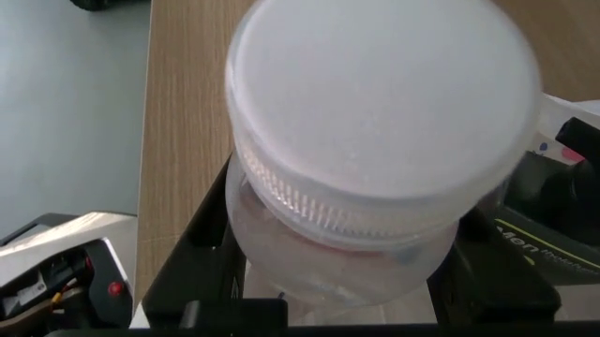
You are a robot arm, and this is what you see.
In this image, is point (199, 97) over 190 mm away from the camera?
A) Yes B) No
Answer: A)
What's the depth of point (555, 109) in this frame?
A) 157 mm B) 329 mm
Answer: A)
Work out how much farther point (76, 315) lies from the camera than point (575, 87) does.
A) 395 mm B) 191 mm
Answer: A)
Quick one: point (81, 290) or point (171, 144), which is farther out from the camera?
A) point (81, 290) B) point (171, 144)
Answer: A)
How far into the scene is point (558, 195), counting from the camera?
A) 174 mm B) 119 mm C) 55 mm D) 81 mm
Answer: B)
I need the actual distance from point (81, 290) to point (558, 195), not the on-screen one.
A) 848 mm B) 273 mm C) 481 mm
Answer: A)
